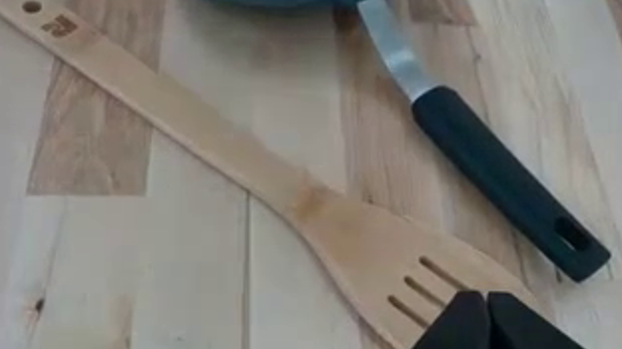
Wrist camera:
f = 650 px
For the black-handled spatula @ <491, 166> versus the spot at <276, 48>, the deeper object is the spot at <276, 48>.
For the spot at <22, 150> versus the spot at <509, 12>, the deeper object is the spot at <509, 12>.
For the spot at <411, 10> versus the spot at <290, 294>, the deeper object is the spot at <411, 10>.
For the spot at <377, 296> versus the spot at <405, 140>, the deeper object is the spot at <405, 140>.
